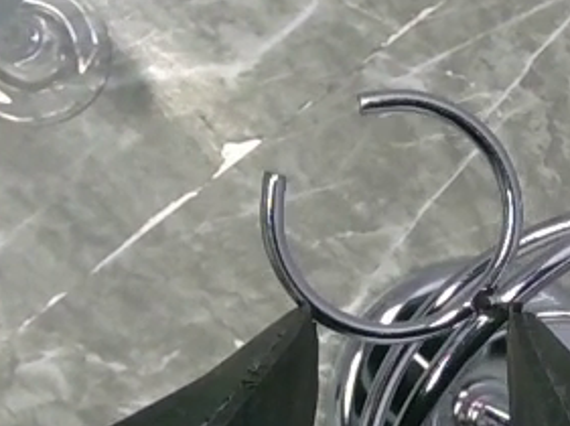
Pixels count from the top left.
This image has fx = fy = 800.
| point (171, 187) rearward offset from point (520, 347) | 28 cm |
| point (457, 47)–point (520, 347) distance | 30 cm |
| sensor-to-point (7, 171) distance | 39 cm |
